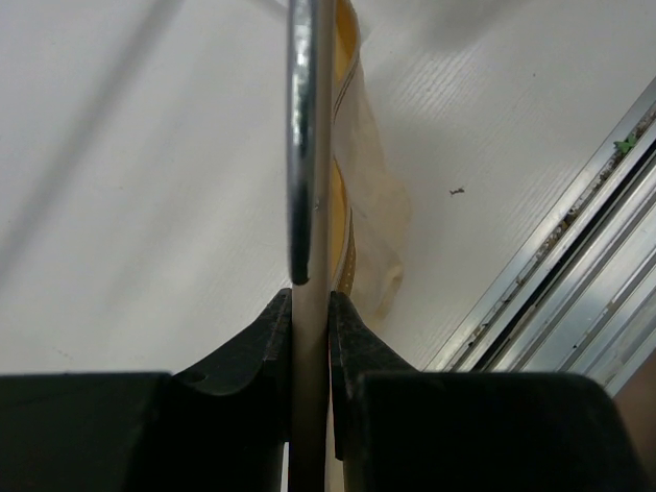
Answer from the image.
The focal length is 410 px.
Quick one: depth of the beige fabric seen at <374, 215>?
[A] 96 millimetres
[B] 359 millimetres
[C] 49 millimetres
[D] 185 millimetres
Answer: [B] 359 millimetres
Let me check the distance from the beige fabric seen at <374, 215> to pixel <240, 309>.
[A] 1146 millimetres
[B] 300 millimetres
[C] 586 millimetres
[D] 153 millimetres
Answer: [D] 153 millimetres
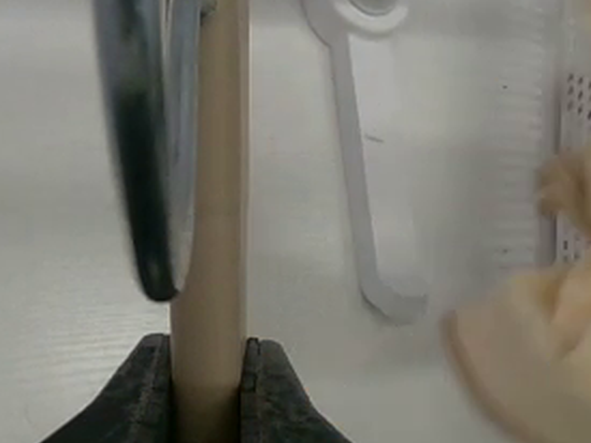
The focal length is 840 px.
Quick one: depth of pixel <540, 413>?
[A] 588 millimetres
[B] 301 millimetres
[C] 1147 millimetres
Answer: [B] 301 millimetres
Let me check the distance from pixel <84, 194> to pixel <499, 220>.
[A] 255 millimetres
[B] 59 millimetres
[C] 122 millimetres
[D] 533 millimetres
Answer: [A] 255 millimetres
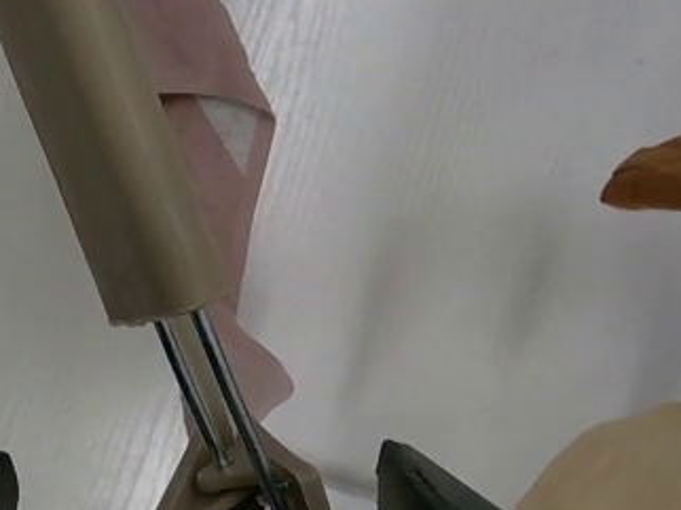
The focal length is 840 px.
Quick one: depth of pixel <77, 449>?
[A] 614 millimetres
[B] 205 millimetres
[C] 355 millimetres
[D] 1062 millimetres
Answer: [C] 355 millimetres
Let me check the distance from pixel <77, 449> to pixel <297, 301>.
[A] 63 millimetres
[B] 34 millimetres
[C] 224 millimetres
[D] 119 millimetres
Answer: [D] 119 millimetres
